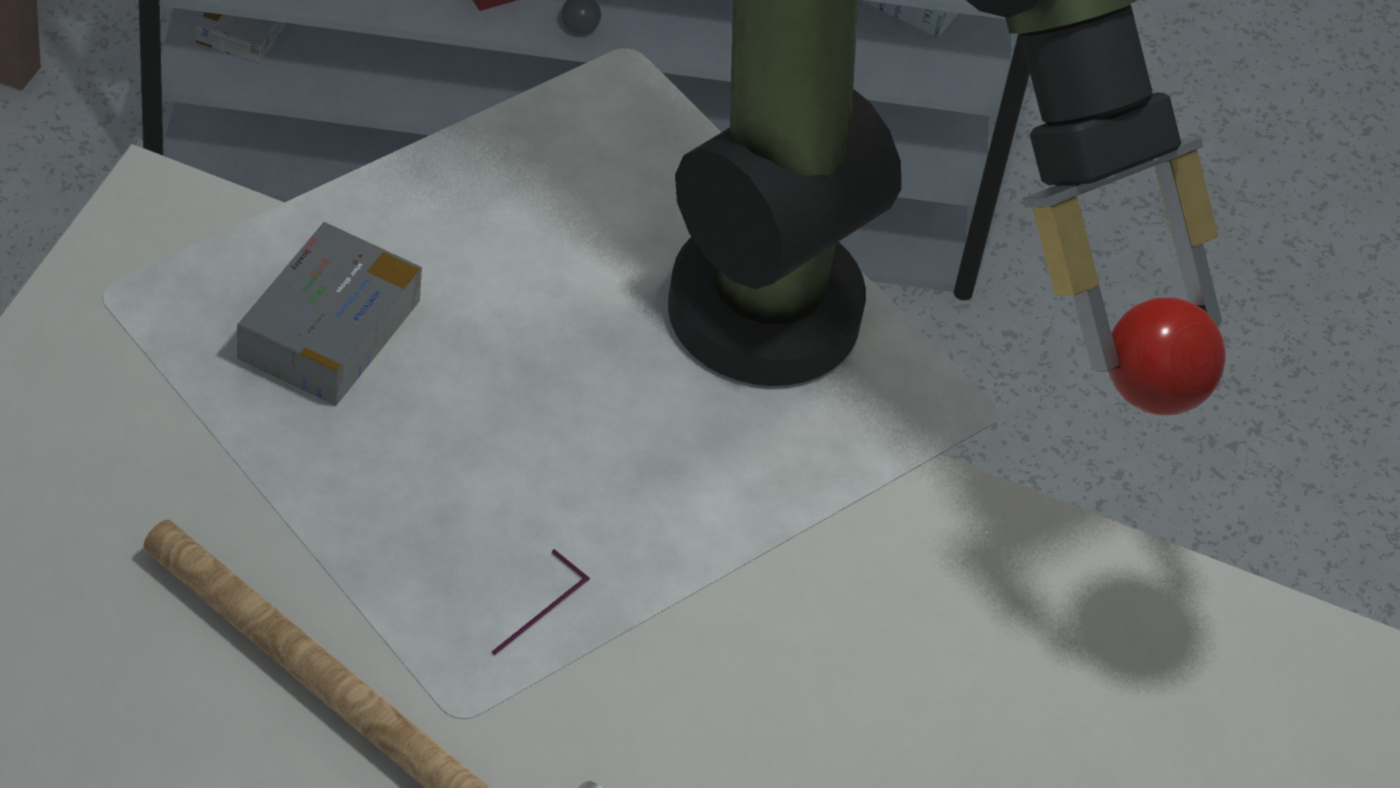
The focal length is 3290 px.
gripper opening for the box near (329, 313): 0.11 meters
